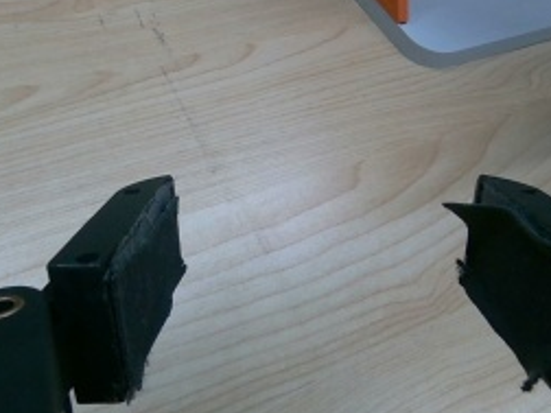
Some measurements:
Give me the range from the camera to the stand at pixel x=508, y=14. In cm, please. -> It's roughly 31.9 cm from the lens.
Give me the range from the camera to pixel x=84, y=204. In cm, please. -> It's roughly 20.6 cm from the lens.
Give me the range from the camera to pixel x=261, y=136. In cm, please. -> It's roughly 24.1 cm from the lens.
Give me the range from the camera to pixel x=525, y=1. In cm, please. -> It's roughly 33.1 cm from the lens.
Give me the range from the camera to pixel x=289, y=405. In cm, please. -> It's roughly 17.2 cm from the lens.
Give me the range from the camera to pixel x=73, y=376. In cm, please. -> It's roughly 7.8 cm from the lens.
